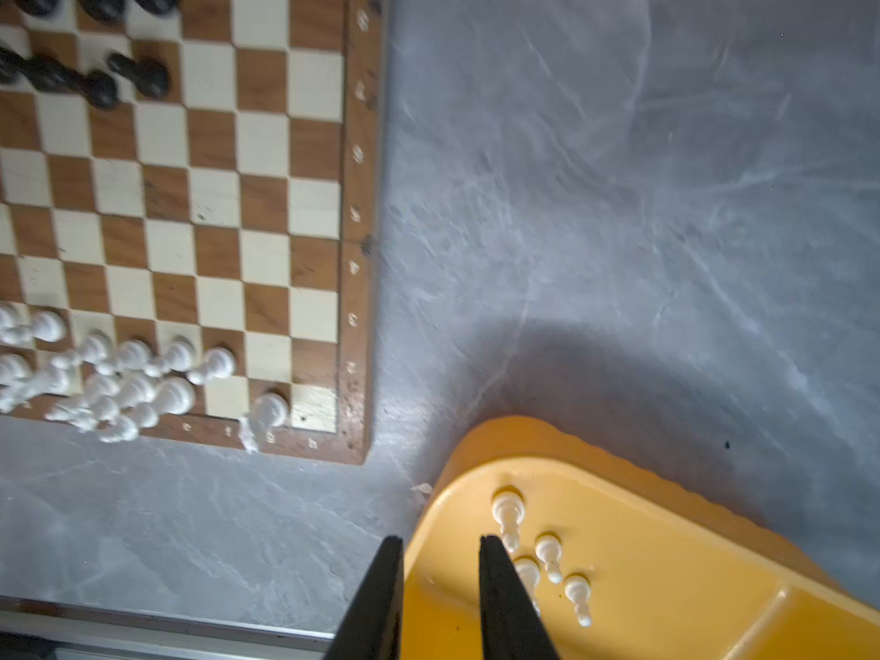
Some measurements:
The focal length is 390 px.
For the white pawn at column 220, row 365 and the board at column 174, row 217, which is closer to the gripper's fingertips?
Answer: The white pawn
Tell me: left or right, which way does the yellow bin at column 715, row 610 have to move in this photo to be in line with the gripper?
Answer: Left
